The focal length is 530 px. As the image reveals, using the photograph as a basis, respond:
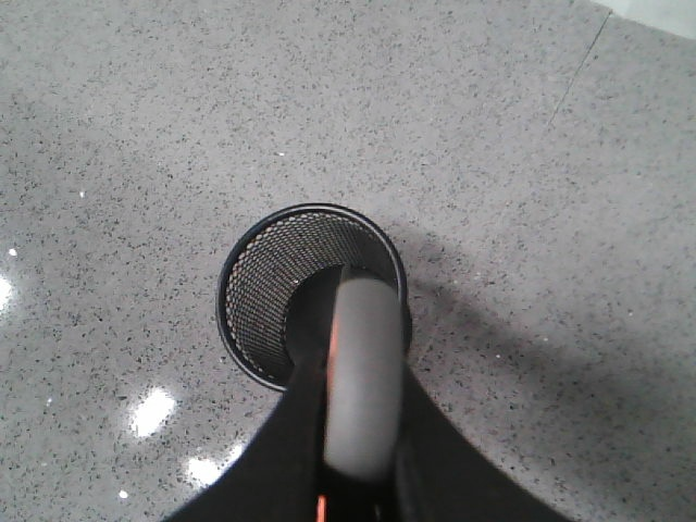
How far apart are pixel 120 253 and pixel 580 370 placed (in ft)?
1.000

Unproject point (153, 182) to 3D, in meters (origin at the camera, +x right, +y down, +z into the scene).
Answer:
(-0.143, -0.049, 0.387)

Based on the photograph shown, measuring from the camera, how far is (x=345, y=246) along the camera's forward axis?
299mm

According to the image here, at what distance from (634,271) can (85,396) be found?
0.347 m

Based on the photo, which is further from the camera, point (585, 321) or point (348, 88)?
point (348, 88)

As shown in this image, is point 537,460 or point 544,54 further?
point 544,54

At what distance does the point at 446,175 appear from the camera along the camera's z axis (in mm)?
354

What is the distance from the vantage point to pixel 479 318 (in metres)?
0.321

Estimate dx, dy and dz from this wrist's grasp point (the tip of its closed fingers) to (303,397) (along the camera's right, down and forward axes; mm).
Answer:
(-9, -6, -24)

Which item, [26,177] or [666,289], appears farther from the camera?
[26,177]

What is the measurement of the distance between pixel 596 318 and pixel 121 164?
339 millimetres

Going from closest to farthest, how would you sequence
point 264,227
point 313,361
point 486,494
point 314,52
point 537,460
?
point 486,494 < point 313,361 < point 264,227 < point 537,460 < point 314,52

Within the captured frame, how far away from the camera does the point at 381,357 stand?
0.083 meters

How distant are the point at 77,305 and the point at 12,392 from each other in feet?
0.221

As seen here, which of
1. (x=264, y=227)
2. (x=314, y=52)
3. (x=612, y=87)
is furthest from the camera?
(x=314, y=52)

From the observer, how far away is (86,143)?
407 mm

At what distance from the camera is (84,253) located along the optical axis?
1.234 ft

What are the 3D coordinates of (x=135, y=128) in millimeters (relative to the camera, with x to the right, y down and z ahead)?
(-164, -91, 405)

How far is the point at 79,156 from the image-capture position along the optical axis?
40.4 cm

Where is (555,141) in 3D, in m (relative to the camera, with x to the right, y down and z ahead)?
(0.132, -0.070, 0.349)

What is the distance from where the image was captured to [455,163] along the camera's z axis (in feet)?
1.166

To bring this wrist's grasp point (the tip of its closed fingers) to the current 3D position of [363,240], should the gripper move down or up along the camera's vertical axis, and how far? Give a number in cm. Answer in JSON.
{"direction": "up", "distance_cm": 3.6}

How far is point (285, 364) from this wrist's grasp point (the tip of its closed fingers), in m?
0.181

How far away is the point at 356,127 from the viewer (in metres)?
0.376

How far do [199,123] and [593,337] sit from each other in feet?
0.997

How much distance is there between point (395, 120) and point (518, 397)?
7.82 inches

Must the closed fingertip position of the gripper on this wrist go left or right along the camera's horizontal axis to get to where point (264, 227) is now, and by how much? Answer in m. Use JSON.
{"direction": "left", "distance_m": 0.043}
